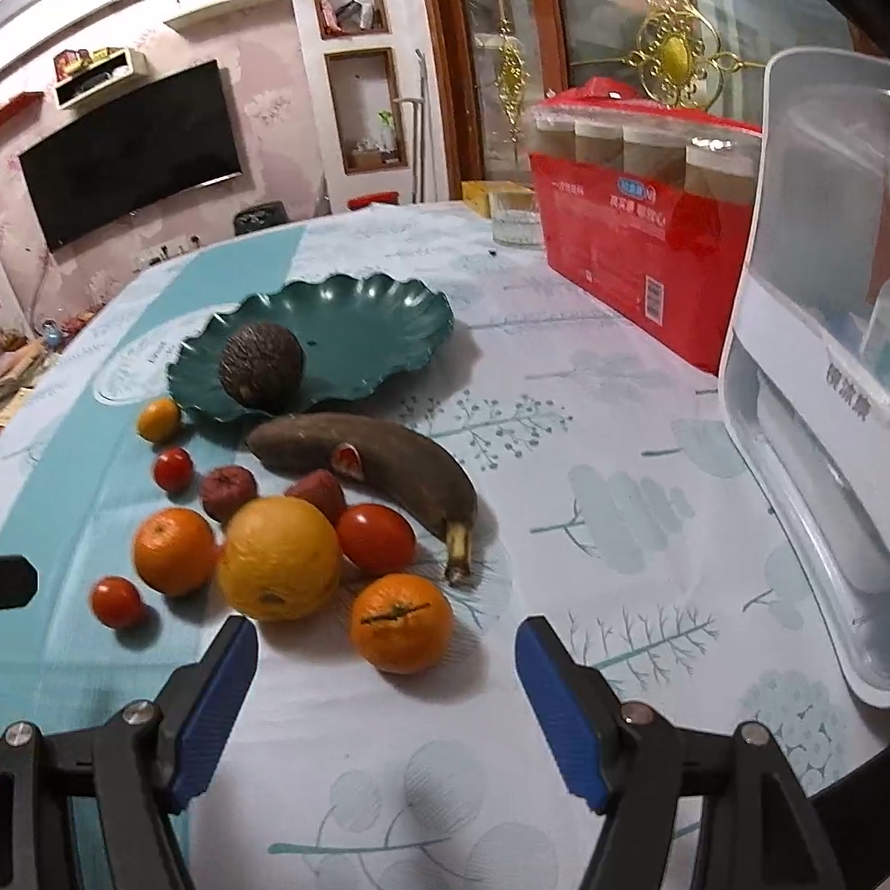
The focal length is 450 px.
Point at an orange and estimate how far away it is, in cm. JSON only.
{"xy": [402, 619], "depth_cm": 15.7}
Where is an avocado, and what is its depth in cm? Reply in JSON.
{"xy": [260, 368], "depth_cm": 26.3}
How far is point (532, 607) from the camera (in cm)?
18.7
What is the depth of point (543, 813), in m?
0.128
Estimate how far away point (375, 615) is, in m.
0.160
